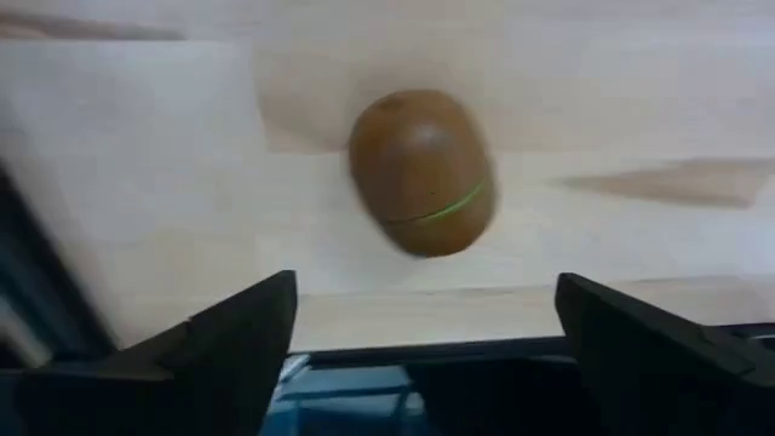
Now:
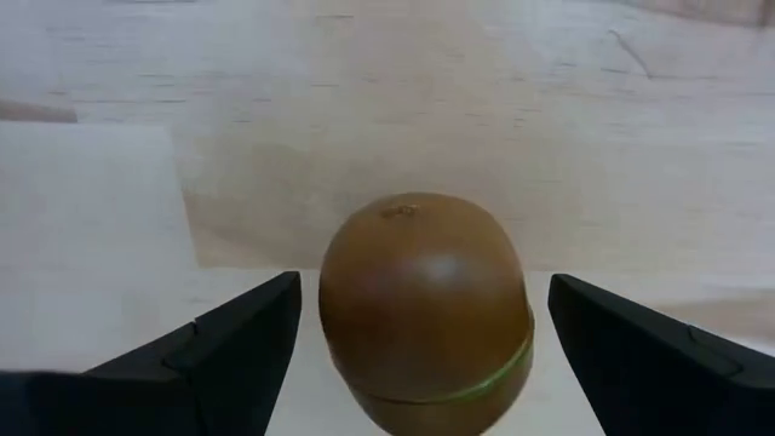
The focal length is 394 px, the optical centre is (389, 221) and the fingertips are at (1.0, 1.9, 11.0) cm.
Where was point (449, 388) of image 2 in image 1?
[434, 209]
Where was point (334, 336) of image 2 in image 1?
[359, 185]
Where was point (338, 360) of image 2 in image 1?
[362, 200]
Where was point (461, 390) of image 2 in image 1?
[442, 210]
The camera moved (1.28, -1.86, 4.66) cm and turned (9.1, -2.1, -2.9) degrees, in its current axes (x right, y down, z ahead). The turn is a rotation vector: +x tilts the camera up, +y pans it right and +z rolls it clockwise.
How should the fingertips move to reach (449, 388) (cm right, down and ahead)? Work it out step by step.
Same point in image 1: (434, 209)
Lens distortion: small
With the camera's turn undone = (434, 209) rotated by (-9.1, 2.1, 2.9) degrees = (448, 275)
Shift in y = 275 - 388 = -113 px
Pixels from centre = 275 - 221 = 54 px
Depth = (focal length · move down - pixels from centre · move ahead) / shift = (394 · (-1.86) - 54 · 4.66) / (-113) = (-732.84 - 251.64) / (-113) = -984.48 / (-113) = 8.7 cm
Right of the camera = (x - centre x) · depth / focal length = (449 - 389) · 8.7 / 394 = 1.3 cm
Down from the camera = (y - centre y) · depth / focal length = (388 - 221) · 8.7 / 394 = 3.7 cm
Offset = (right, down, depth) - fingertips = (1.3, 3.7, 8.7) - (1.0, 1.9, 11.0) = (0.3, 1.8, -2.3) cm
If I closed now, would that point be between the fingertips? maybe
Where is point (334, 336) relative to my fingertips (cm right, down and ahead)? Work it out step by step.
Same point in image 1: (359, 185)
Lens distortion: small
With the camera's turn undone = (359, 185) rotated by (-9.1, 2.1, 2.9) degrees = (374, 247)
Shift in y = 247 - 336 = -89 px
Pixels from centre = 247 - 221 = 26 px
Depth = (focal length · move down - pixels from centre · move ahead) / shift = (394 · (-1.86) - 26 · 4.66) / (-89) = (-732.84 - 121.16) / (-89) = -854 / (-89) = 9.6 cm
Right of the camera = (x - centre x) · depth / focal length = (334 - 389) · 9.6 / 394 = -1.3 cm
Down from the camera = (y - centre y) · depth / focal length = (336 - 221) · 9.6 / 394 = 2.8 cm
Offset = (right, down, depth) - fingertips = (-1.3, 2.8, 9.6) - (1.0, 1.9, 11.0) = (-2.3, 0.9, -1.4) cm
If I closed now, would that point be between the fingertips? maybe
